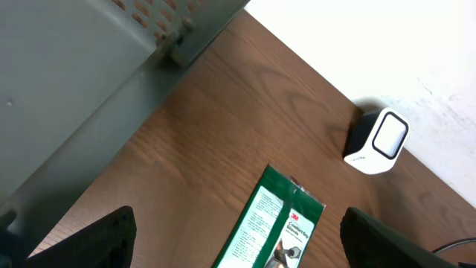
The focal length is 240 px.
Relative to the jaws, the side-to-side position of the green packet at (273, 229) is 6 cm to the right.
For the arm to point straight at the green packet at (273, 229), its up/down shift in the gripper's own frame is 25 cm down.
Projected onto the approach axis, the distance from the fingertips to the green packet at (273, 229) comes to 22 cm.
